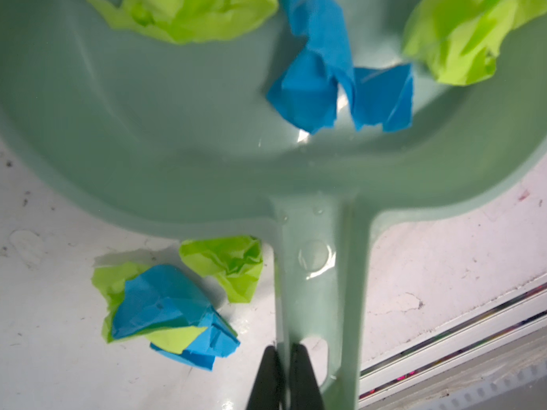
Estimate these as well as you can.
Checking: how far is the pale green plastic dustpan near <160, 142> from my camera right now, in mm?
90 mm
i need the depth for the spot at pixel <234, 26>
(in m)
0.070 m
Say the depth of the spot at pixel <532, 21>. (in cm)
7.0 cm
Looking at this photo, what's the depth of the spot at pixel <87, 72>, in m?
0.078 m
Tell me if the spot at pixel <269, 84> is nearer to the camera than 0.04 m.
no
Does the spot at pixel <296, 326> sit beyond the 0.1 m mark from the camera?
no
